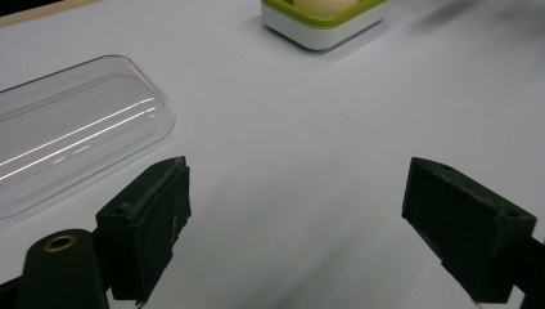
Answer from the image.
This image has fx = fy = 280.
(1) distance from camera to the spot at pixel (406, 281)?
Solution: 15.1 centimeters.
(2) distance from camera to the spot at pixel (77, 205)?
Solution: 17.6 centimeters.
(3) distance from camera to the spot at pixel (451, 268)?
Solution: 7.5 centimeters.
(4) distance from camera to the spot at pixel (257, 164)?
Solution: 19.7 centimeters.
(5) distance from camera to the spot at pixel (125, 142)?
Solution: 20.5 centimeters.
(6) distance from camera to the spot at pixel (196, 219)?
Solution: 17.1 centimeters.
